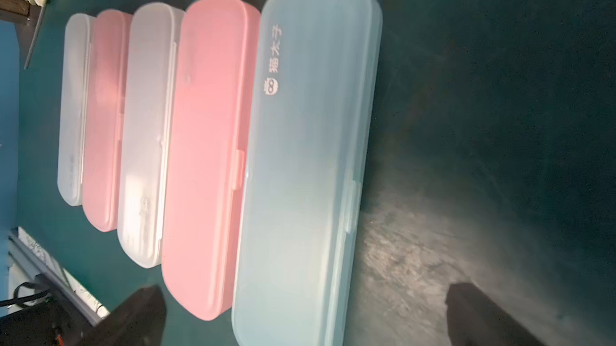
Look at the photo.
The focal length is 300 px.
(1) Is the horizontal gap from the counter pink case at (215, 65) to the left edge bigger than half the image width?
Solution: no
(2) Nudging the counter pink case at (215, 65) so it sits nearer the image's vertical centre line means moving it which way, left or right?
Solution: right
